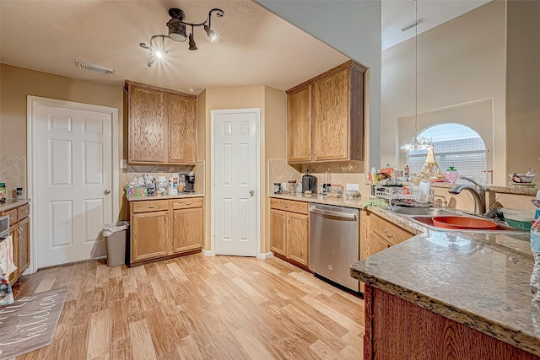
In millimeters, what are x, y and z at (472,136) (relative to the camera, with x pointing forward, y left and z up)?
(3832, -3273, 711)

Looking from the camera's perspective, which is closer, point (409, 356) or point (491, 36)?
point (409, 356)

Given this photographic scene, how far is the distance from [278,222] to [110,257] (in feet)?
7.10

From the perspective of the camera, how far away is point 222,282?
2.58 m

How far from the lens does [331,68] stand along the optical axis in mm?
2889

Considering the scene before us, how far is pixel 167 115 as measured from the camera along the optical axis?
11.5 ft

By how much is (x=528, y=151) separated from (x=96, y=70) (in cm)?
462

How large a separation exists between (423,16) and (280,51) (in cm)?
295

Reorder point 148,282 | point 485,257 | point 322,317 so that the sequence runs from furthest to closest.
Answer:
point 148,282 → point 322,317 → point 485,257

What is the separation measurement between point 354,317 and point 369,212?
0.90m

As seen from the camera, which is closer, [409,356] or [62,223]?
[409,356]

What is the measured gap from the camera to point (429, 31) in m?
4.24

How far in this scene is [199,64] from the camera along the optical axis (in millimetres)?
2719

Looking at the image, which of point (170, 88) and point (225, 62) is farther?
point (170, 88)

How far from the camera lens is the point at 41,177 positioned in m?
2.90

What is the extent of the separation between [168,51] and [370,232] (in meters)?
2.70

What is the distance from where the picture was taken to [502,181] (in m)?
3.46

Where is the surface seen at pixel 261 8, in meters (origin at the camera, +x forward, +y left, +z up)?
(1.85, 0.07, 1.35)

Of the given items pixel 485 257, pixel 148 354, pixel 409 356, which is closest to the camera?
pixel 409 356

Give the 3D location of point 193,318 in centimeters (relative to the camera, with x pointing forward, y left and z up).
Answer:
(195, 63, -114)

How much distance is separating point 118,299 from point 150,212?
1115mm

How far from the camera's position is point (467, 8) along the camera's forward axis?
3664 mm

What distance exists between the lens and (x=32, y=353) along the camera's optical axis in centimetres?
155
